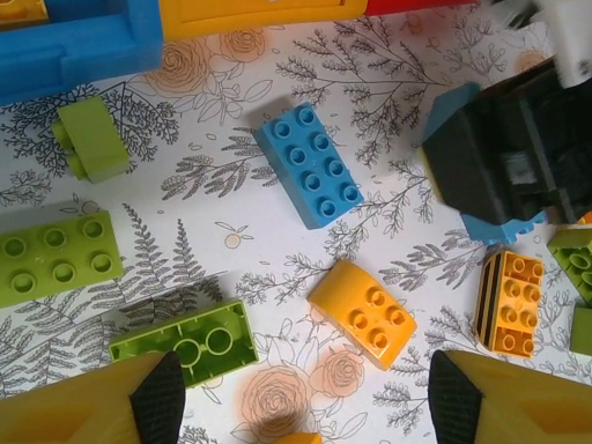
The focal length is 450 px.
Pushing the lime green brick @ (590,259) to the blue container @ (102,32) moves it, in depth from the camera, closer
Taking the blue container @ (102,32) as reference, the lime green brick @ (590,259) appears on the right side in the photo.
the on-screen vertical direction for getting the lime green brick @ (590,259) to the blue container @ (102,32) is up
